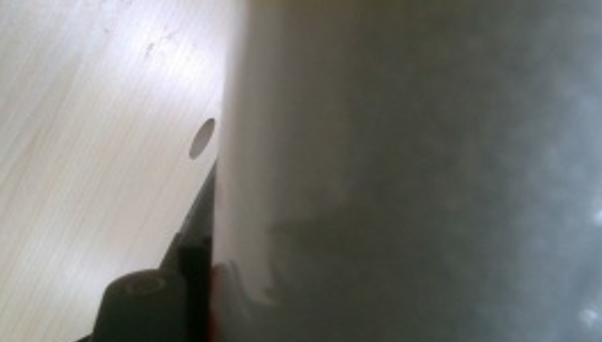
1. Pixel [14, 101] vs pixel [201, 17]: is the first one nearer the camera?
Yes.
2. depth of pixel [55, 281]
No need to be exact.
0.37 m.
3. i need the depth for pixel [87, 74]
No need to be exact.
0.29 m.
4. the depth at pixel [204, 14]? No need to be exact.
0.38 m.
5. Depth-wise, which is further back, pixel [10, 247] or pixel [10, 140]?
Pixel [10, 247].
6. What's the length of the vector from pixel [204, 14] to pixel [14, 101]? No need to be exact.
0.18 m.
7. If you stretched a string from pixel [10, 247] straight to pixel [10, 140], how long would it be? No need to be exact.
0.08 m.
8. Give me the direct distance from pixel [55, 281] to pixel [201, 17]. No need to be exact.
0.23 m.
